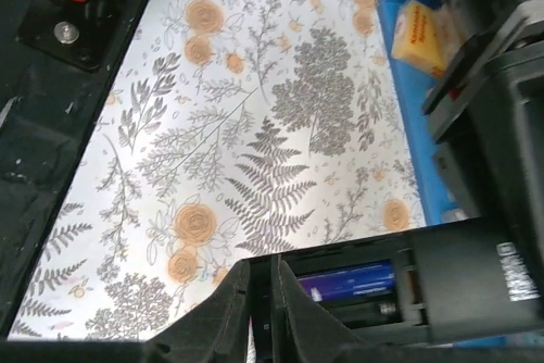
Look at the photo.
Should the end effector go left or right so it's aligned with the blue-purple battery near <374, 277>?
Right.
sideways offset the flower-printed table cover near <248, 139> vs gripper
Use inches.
0.6 inches to the left.
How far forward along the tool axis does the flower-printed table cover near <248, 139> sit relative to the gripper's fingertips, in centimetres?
25.9 centimetres.
